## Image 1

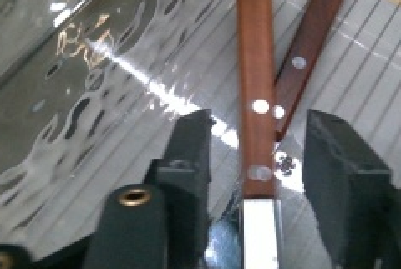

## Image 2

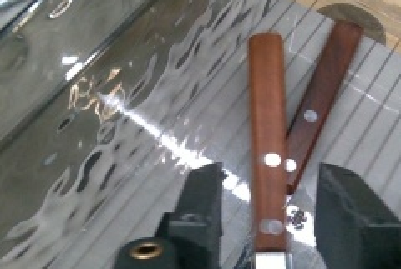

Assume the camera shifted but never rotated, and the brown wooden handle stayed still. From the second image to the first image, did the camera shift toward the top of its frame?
no
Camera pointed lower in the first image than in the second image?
yes
